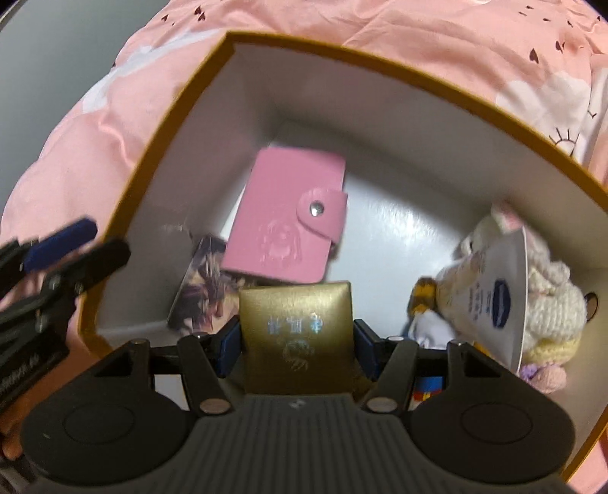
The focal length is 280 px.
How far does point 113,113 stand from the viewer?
7.73 inches

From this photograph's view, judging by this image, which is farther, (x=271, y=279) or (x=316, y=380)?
(x=271, y=279)

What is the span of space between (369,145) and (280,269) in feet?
0.375

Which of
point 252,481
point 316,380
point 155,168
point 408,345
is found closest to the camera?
point 252,481

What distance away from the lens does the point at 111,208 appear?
0.184 meters

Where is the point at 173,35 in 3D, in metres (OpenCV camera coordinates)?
(-0.161, -0.281, 0.257)

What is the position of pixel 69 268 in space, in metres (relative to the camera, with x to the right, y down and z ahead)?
(-0.109, 0.006, 0.104)

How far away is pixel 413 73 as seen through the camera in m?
0.100

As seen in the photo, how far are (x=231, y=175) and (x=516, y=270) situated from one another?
202 mm

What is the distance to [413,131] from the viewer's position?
149 millimetres

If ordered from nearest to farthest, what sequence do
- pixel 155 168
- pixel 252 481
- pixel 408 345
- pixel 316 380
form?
pixel 252 481 → pixel 408 345 → pixel 316 380 → pixel 155 168

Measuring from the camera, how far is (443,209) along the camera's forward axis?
0.637 feet

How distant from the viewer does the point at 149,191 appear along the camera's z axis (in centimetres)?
15.1

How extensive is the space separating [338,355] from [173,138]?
0.148 meters

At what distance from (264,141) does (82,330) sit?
203 mm

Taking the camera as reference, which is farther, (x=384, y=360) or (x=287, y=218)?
(x=287, y=218)

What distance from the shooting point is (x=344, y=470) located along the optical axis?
0.124ft

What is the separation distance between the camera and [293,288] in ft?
0.422

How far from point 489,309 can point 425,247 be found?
94mm

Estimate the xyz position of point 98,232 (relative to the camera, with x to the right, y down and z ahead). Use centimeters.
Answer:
(-15.1, -1.8, 17.7)

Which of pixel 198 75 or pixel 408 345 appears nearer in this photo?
pixel 408 345

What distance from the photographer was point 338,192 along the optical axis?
198mm

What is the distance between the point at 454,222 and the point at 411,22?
0.184 meters
